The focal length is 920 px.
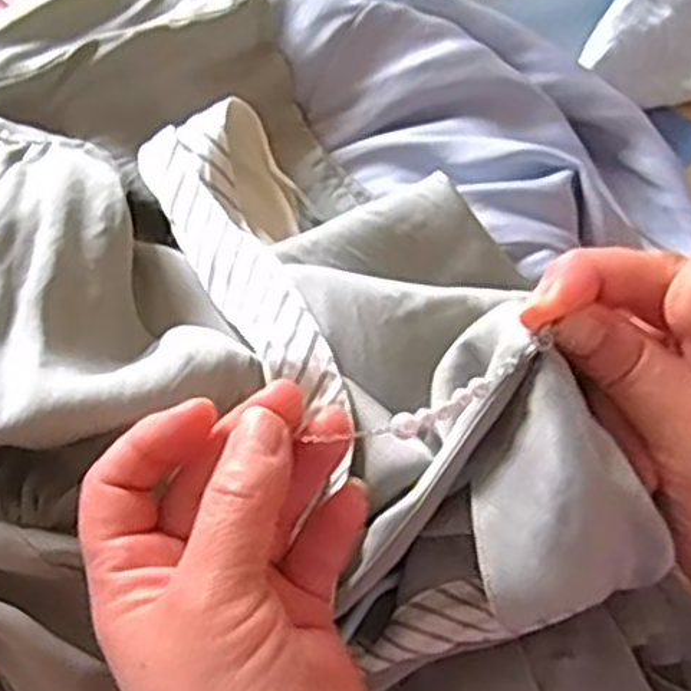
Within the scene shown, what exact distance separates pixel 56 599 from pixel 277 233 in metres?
0.175

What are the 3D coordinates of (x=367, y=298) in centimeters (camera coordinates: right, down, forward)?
(0.6, -1.6, 33.1)

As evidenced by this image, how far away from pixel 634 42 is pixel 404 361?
0.687 feet

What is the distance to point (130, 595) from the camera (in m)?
0.242

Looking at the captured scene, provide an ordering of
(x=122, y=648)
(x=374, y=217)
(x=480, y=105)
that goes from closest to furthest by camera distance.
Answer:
(x=122, y=648) < (x=374, y=217) < (x=480, y=105)

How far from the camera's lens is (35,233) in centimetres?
31.4

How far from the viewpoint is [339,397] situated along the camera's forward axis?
31.1 centimetres

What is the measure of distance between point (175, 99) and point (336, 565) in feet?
0.705

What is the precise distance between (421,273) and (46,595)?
0.578 feet

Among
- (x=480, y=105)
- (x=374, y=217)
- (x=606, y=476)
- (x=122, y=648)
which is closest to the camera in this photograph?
(x=122, y=648)

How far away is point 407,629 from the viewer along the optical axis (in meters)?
0.309

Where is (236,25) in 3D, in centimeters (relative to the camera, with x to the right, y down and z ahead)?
(-4.7, -13.1, 39.1)

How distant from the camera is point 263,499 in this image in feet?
0.771

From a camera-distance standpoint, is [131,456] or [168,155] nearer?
[131,456]

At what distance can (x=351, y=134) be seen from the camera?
0.403m

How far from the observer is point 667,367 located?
268 mm

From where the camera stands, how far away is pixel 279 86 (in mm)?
406

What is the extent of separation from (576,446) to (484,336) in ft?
0.172

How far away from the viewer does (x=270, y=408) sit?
25.1 centimetres

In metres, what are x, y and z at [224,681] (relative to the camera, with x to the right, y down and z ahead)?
(-0.029, 0.081, 0.214)

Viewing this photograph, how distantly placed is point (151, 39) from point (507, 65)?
149 millimetres
